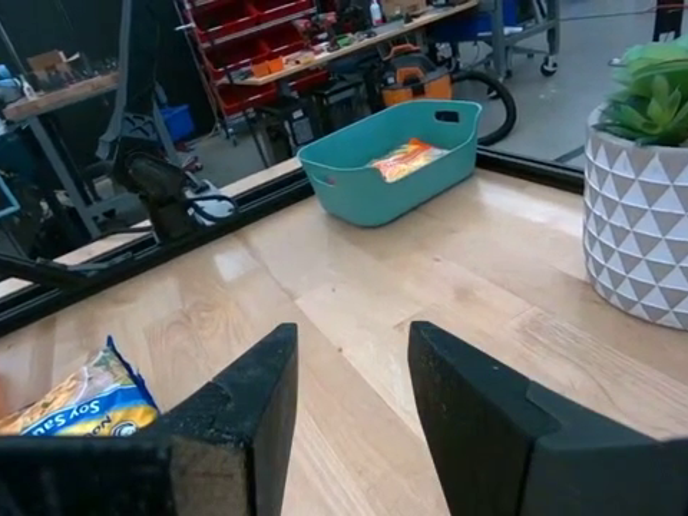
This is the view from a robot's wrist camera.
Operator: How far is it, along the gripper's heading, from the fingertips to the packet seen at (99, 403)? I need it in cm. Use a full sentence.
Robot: Looking down the gripper's axis, the fingertips are behind the packet seen at (99, 403) by 16.8 cm.
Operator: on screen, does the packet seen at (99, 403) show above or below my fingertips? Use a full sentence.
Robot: The packet seen at (99, 403) appears below the fingertips in the picture.
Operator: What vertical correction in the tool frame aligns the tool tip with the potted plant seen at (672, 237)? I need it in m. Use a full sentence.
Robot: The gripper's vertical error to the potted plant seen at (672, 237), expressed in its own frame, is 0.024 m down.
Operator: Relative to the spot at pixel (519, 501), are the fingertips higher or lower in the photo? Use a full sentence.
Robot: In the photo, the fingertips appear higher than the spot at pixel (519, 501).
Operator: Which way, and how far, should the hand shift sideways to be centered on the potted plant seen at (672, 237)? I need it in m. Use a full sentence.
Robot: Seen from the wrist camera, the potted plant seen at (672, 237) is offset from the fingertips by 0.198 m right.
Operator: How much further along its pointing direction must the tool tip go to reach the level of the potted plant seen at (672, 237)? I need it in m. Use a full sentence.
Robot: Along where the gripper points, the separation between its tips and the potted plant seen at (672, 237) is 0.155 m.
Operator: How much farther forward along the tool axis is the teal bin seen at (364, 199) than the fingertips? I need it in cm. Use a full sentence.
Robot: The along-axis distance from the fingertips to the teal bin seen at (364, 199) works out to 39.2 cm.
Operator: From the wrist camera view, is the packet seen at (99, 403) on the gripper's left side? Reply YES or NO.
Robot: YES
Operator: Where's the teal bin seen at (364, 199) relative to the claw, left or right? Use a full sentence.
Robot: Compared with the jaws, the teal bin seen at (364, 199) is off to the right.
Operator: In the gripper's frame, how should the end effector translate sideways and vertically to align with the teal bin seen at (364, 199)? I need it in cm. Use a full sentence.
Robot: To center the teal bin seen at (364, 199) on the tool axis, the gripper moves 5.0 cm right and 5.9 cm down.
